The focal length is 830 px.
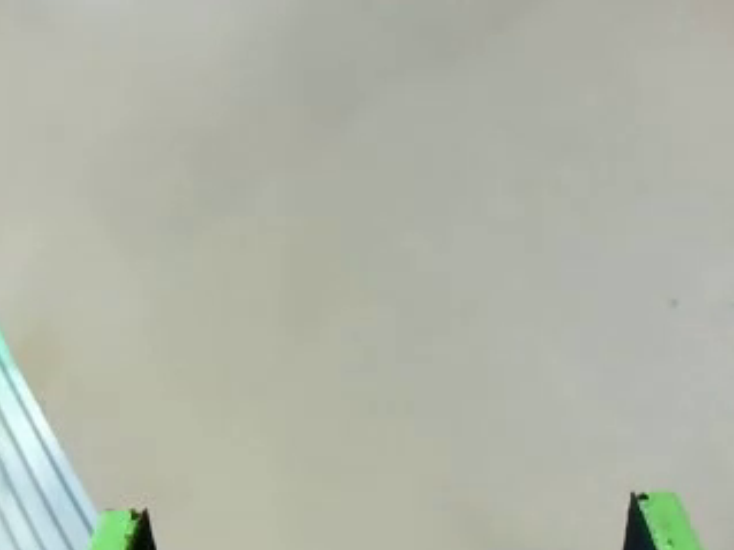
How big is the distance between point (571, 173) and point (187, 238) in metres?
0.213

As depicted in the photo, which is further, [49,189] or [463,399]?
[49,189]

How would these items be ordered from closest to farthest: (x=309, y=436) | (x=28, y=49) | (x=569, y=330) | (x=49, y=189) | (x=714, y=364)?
(x=714, y=364)
(x=569, y=330)
(x=309, y=436)
(x=49, y=189)
(x=28, y=49)

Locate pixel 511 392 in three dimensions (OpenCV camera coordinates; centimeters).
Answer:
(5.7, 4.6, 32.5)

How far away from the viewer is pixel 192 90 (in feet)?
1.546

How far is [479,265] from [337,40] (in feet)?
0.499

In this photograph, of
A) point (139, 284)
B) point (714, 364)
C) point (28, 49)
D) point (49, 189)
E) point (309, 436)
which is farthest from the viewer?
point (28, 49)

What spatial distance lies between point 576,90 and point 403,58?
0.093m

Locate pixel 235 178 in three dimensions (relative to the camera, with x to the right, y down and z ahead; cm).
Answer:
(-6.9, -5.1, 43.4)

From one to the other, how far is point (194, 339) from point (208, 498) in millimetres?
82

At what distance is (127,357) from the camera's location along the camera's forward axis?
0.447 metres

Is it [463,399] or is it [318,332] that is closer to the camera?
[463,399]

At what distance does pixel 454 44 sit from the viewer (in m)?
0.380

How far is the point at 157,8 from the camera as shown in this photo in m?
0.512

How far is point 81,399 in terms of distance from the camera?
460 millimetres

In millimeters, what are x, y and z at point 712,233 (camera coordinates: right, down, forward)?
(130, -16, 296)

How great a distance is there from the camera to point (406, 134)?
1.253 feet

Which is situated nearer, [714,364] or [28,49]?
[714,364]

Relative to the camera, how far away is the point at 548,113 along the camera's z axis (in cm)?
34.5

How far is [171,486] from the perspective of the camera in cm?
40.9

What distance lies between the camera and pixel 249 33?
458 millimetres

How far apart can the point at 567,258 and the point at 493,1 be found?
0.432ft

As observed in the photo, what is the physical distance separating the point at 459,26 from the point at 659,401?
0.644 feet
